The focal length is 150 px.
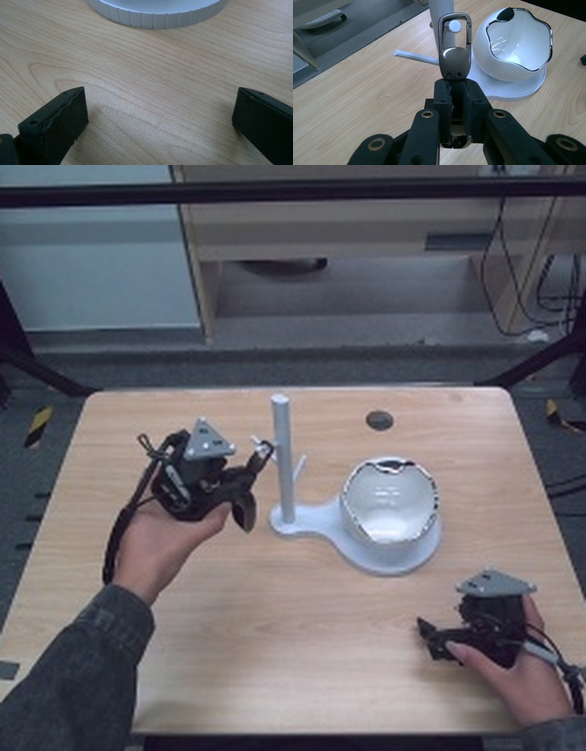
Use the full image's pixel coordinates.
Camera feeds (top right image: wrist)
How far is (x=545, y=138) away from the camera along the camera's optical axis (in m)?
0.244

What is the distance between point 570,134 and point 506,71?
149 millimetres

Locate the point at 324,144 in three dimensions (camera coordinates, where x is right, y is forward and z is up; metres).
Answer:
(-0.211, 0.273, -0.114)

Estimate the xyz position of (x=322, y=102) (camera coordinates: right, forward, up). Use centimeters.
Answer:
(-25.6, 32.5, -4.3)

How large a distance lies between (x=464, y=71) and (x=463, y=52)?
14mm

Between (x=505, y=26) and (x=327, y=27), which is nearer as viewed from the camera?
(x=505, y=26)

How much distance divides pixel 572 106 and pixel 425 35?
0.361m

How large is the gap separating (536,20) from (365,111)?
0.371m

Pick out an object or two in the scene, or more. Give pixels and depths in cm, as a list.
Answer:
- key fob (455, 63): 10.5 cm

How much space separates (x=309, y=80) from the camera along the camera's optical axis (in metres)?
0.363

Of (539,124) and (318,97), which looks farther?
(318,97)

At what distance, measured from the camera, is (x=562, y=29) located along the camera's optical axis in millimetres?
378

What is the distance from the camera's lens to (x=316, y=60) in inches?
52.01

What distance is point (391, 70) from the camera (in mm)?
356

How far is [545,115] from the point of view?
0.264 meters

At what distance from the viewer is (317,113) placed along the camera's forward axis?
311 millimetres

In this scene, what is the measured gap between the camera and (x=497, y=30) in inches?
11.62

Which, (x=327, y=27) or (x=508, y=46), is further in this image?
(x=327, y=27)
